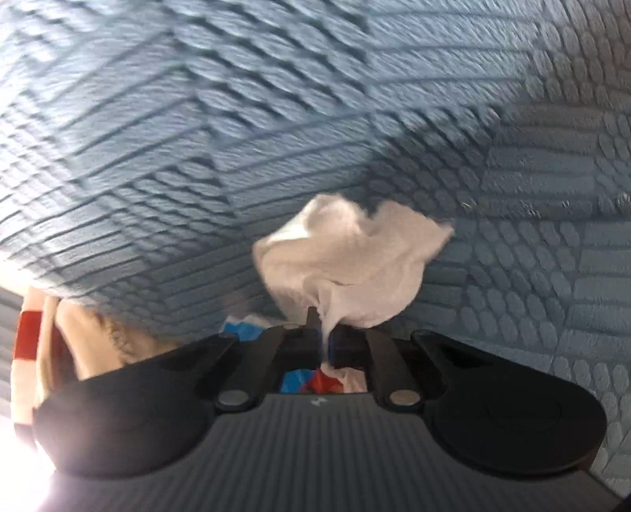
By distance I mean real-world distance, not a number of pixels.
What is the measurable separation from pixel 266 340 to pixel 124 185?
82mm

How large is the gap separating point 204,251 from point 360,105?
97 millimetres

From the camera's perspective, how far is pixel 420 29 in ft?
0.213

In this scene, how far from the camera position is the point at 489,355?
0.224 feet

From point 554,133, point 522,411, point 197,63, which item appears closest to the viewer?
point 522,411

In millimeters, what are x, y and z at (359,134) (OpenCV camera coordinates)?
(14, -38, 96)

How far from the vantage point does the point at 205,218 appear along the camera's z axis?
4.67 inches

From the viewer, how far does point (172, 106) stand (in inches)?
3.04

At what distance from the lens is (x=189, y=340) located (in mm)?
180

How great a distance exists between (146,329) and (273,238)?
12.2cm

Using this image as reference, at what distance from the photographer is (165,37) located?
0.192ft

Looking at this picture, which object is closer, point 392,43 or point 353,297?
point 392,43

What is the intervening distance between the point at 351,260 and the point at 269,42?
0.084 meters

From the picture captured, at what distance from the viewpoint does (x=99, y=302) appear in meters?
0.145

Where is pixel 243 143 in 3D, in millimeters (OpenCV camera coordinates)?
(-26, -35, 94)

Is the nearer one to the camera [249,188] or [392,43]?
[392,43]

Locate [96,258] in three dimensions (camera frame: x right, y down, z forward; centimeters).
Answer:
(-11.8, 0.7, 12.2)

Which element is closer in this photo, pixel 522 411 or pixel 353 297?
pixel 522 411

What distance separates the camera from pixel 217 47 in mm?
65

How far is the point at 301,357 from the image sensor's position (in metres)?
0.088

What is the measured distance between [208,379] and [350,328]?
5.7 cm

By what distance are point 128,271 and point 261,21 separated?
136 mm

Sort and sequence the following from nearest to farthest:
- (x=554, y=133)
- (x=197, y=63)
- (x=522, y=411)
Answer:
(x=522, y=411) → (x=197, y=63) → (x=554, y=133)
